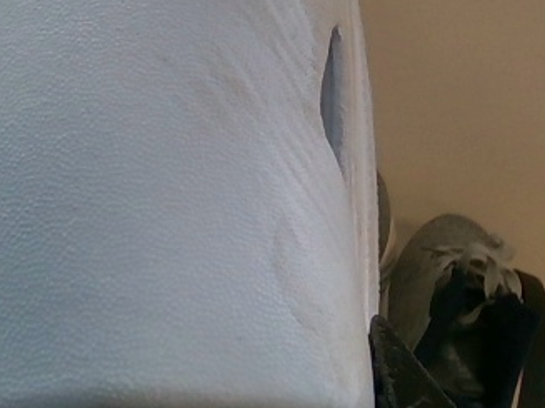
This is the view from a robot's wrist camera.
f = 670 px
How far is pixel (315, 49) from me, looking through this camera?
8.3 centimeters from the camera.
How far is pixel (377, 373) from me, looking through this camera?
Somewhere near 7.8 centimeters.
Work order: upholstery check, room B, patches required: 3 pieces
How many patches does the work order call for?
3 pieces
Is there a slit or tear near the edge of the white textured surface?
Yes, near the top.
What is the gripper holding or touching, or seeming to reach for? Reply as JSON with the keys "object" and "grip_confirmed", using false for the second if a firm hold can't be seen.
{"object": "grey shoe with laces", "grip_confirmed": false}
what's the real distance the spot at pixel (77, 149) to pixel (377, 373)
approx 4.2 centimeters
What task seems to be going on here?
The gripper seems to be picking up or placing a shoe beside a white textured object.
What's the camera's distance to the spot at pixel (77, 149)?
The spot at pixel (77, 149) sits about 6.9 centimeters away.
